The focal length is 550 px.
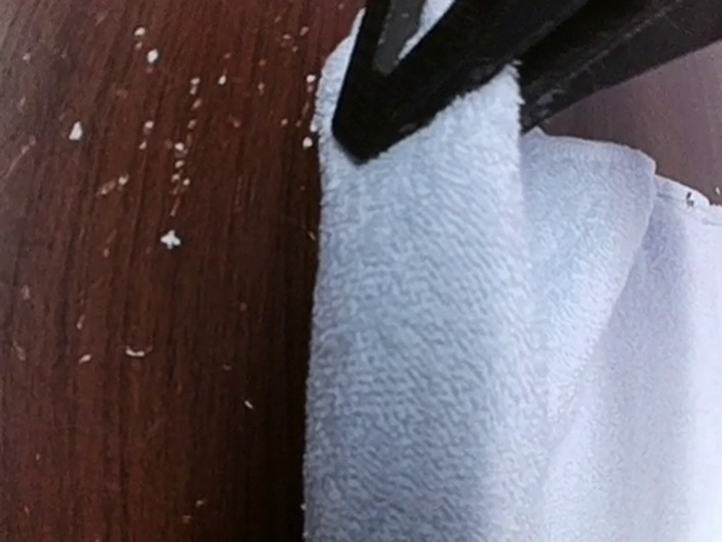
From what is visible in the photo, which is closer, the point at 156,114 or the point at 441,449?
the point at 441,449

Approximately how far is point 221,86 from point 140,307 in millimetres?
50

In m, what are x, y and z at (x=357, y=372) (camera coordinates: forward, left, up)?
(0.084, 0.001, -0.016)

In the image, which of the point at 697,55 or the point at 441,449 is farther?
the point at 697,55

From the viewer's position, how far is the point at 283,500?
10.6cm

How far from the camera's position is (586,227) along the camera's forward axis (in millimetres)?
135

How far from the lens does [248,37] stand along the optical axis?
0.385ft

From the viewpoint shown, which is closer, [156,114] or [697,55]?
[156,114]

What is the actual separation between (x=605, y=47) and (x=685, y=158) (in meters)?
0.187

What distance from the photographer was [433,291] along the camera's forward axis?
8.2 centimetres

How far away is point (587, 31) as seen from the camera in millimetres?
79

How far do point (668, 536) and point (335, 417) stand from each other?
0.155m

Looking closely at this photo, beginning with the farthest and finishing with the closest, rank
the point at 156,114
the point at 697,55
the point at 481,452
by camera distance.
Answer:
the point at 697,55, the point at 156,114, the point at 481,452

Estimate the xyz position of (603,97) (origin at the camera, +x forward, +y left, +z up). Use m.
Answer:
(0.191, -0.093, 0.069)

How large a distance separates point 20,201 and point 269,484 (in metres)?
0.074

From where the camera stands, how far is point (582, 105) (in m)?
0.182

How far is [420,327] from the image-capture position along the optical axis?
8.2cm

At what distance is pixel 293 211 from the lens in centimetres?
11.7

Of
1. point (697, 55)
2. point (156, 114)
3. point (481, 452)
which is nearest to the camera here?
point (481, 452)

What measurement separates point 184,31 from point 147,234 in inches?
1.82

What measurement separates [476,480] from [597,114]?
6.28 inches

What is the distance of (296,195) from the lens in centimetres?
11.8

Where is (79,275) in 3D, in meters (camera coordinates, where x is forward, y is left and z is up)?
(0.092, 0.052, 0.000)
